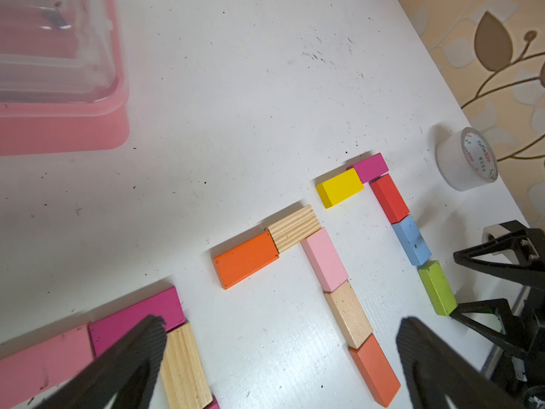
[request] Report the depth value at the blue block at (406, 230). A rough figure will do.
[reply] 33 centimetres
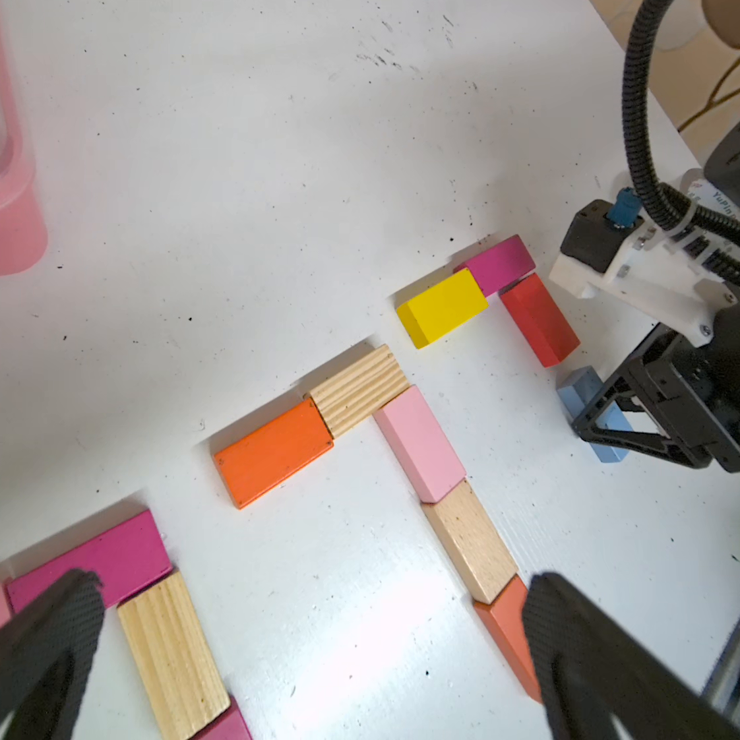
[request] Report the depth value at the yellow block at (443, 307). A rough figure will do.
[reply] 29 centimetres
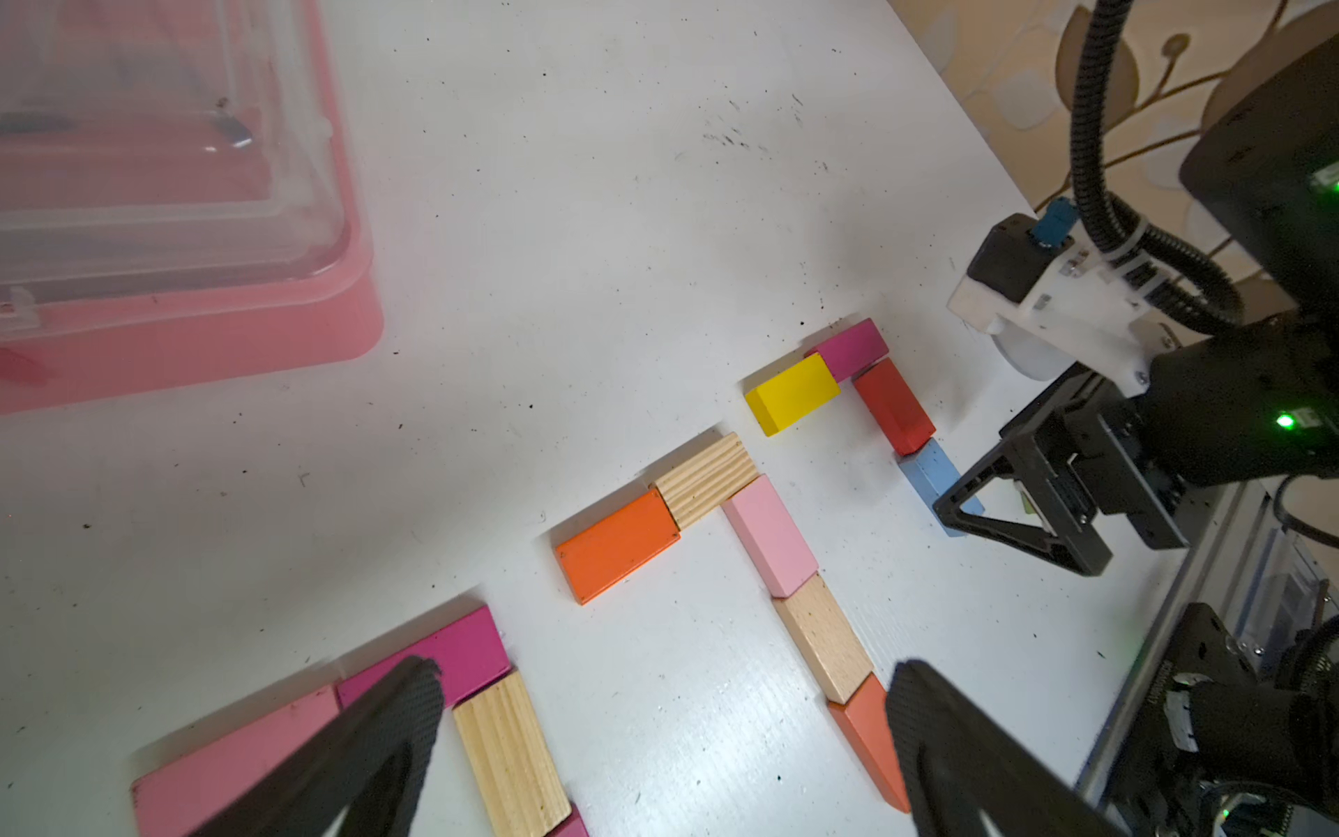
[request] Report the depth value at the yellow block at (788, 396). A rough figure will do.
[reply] 30 centimetres
